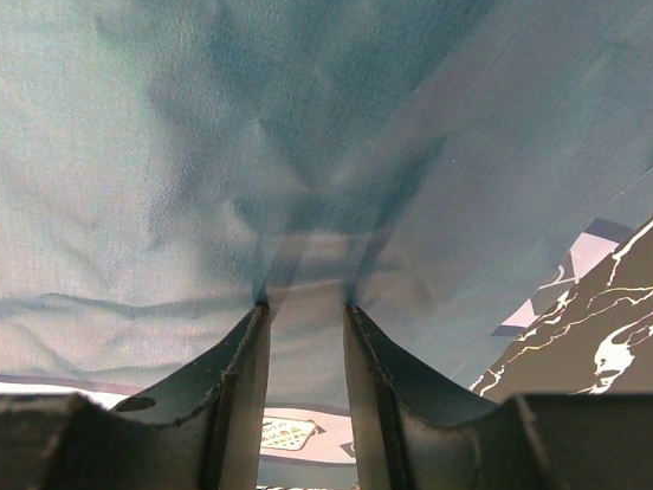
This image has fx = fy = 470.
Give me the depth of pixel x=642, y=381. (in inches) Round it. Close to 8 in.
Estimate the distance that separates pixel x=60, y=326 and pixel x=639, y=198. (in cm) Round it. They're about 17 cm apart.
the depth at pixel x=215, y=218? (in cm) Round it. 12 cm from the camera.
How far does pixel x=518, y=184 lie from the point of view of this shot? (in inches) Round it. The camera is 5 in from pixel x=518, y=184.
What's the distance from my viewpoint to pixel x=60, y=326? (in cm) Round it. Roughly 14 cm from the viewpoint.
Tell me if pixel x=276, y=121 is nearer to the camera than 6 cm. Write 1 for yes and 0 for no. 0
